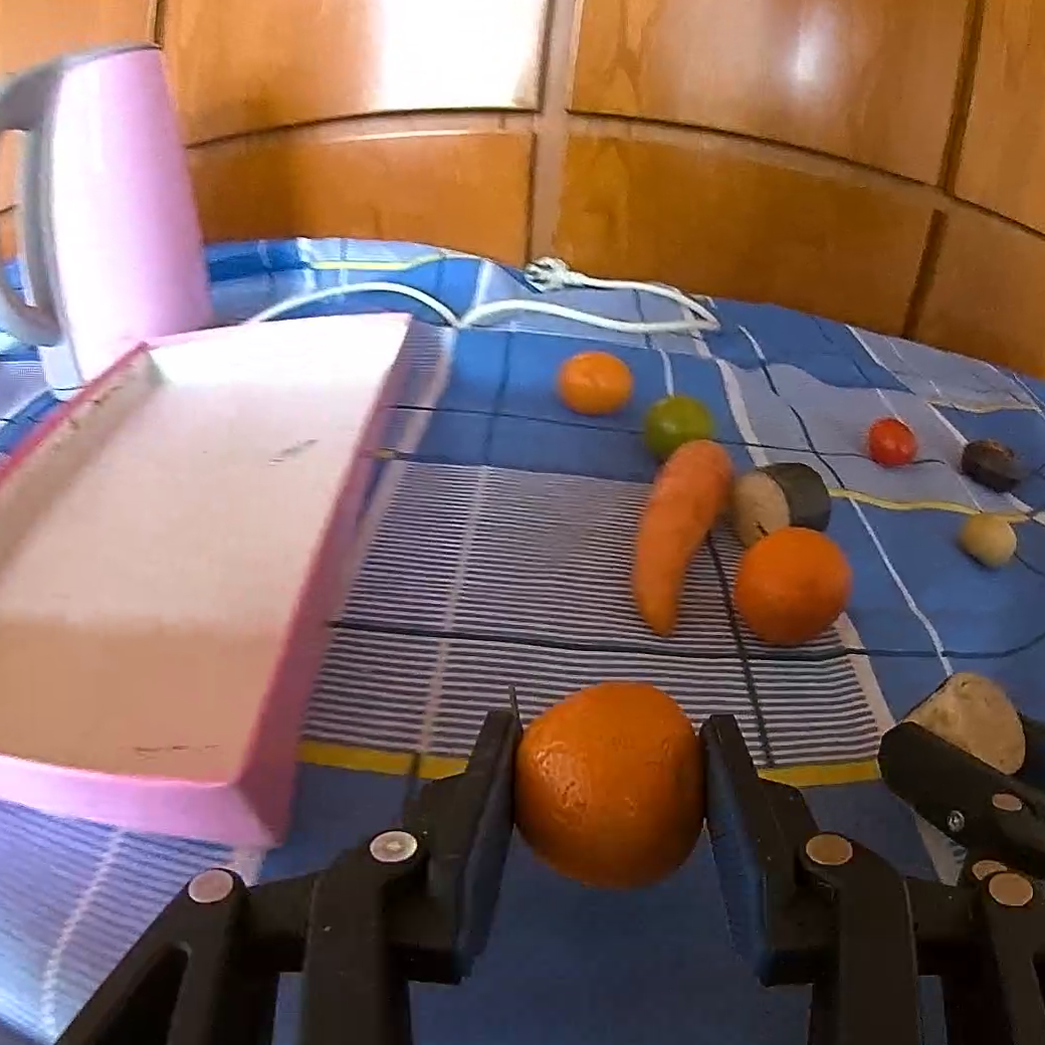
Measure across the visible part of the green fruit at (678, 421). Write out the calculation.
Actual size ≈ 3.4 cm
Edges: (644, 437), (708, 409)
Size in pixels = sqrt((708 - 644)^2 + (437 - 409)^2) = 70 px
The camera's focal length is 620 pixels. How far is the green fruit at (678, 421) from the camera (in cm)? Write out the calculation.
Depth = focal length * actual size / size in pixels = 620 * 3.4 / 70 = 30.1 cm
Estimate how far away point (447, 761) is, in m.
0.147
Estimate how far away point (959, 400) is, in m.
0.437
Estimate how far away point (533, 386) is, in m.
0.332
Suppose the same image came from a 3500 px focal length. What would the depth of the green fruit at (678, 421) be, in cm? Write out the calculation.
Depth = focal length * actual size / size in pixels = 3500 * 3.4 / 70 = 170.0 cm
